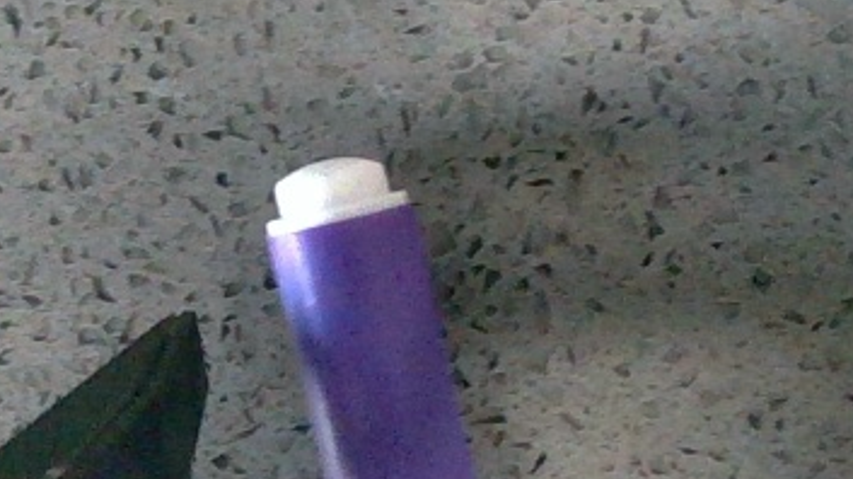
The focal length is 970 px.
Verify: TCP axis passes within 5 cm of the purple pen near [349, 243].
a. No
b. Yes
b.
